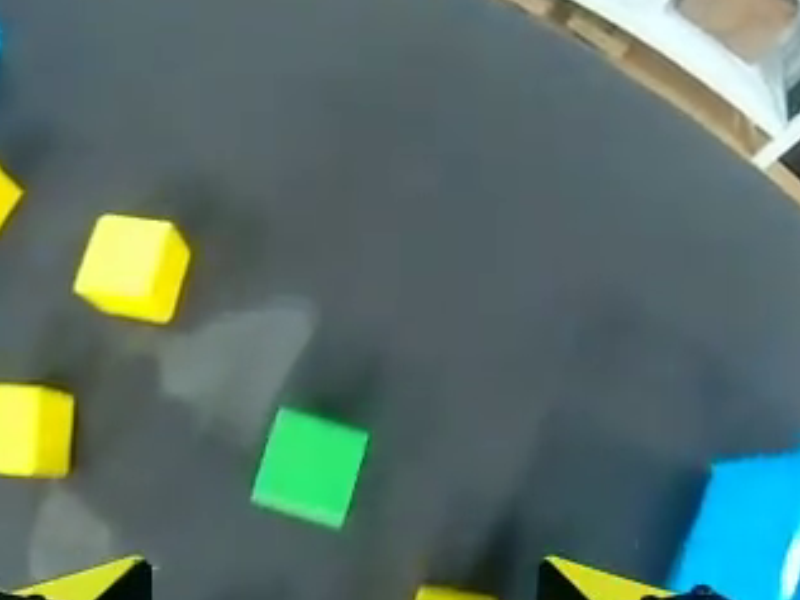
the back green cube breadth (millimeters) ... 29
viewer distance to the back green cube (millimeters) ... 161
